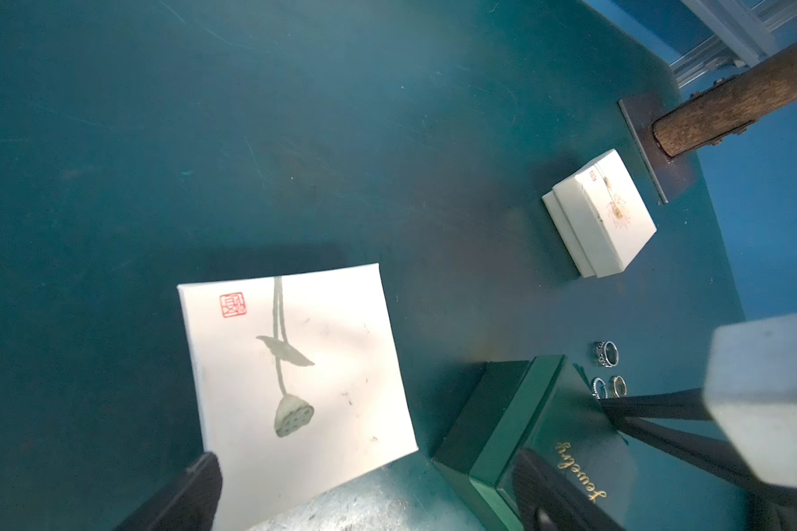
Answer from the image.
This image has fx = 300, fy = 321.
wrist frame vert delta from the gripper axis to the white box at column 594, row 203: Up by 30 mm
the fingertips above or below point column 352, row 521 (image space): Above
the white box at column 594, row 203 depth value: 245 mm
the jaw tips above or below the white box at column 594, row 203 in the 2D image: Below
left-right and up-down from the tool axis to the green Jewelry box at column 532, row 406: Right by 88 mm, down by 40 mm
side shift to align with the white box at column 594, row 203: Right by 187 mm
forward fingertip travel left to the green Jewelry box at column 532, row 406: 51 mm
